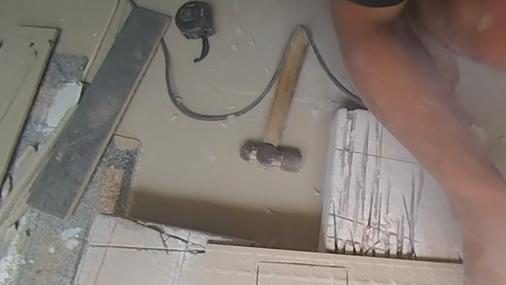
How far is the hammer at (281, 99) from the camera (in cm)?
52.8
